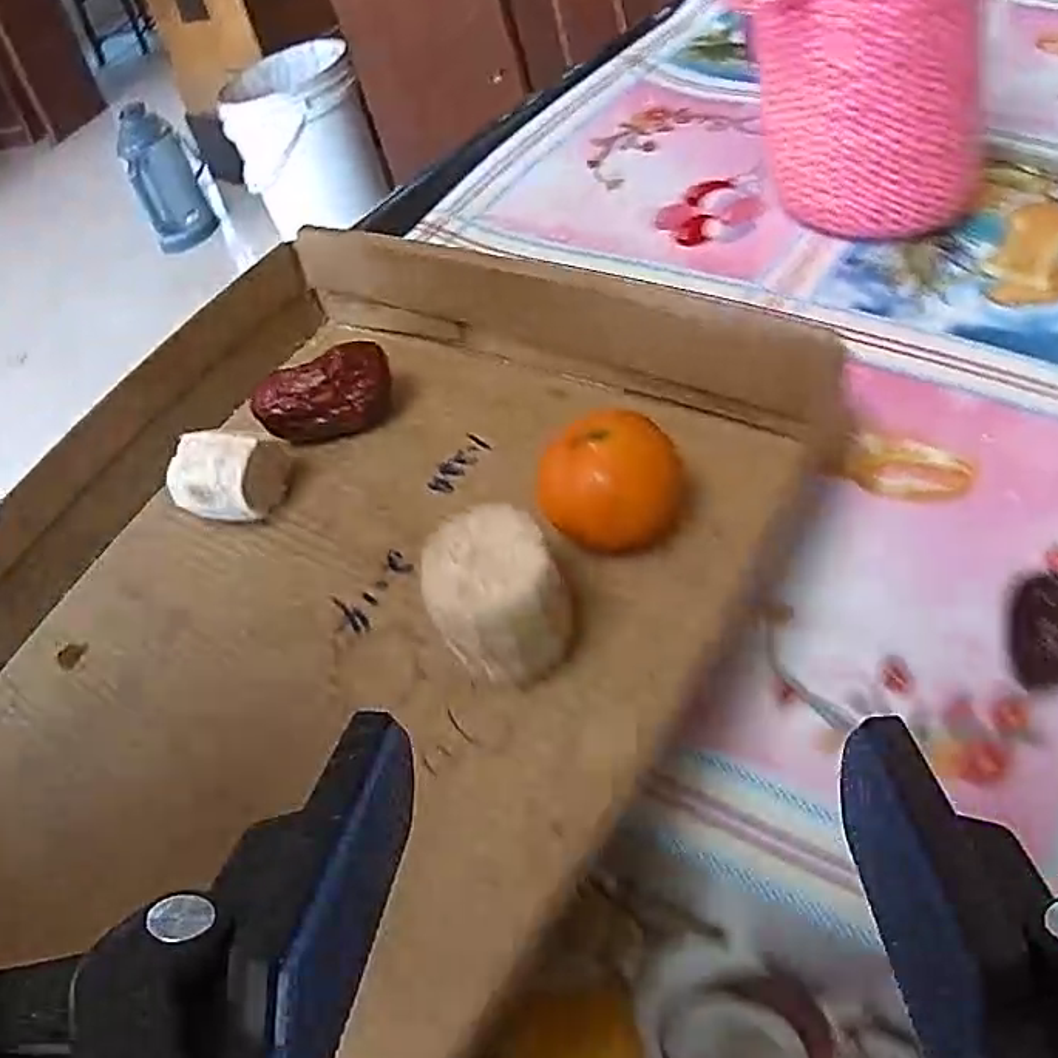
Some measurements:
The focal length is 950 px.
Prompt: Can you see whether the orange at (x=615, y=482) or the date at (x=340, y=391) is farther from the camera?
1) the date
2) the orange
Response: 1

Prompt: The orange at (x=615, y=482) — how wide is it in reality?
1) 3.6 centimeters
2) 5.1 centimeters
Response: 1

Prompt: What is the direct line distance between the date at (x=340, y=391) and the orange at (x=615, y=482)?
1) 4.6 centimeters
2) 21.8 centimeters
3) 10.0 centimeters
4) 47.5 centimeters
Response: 3

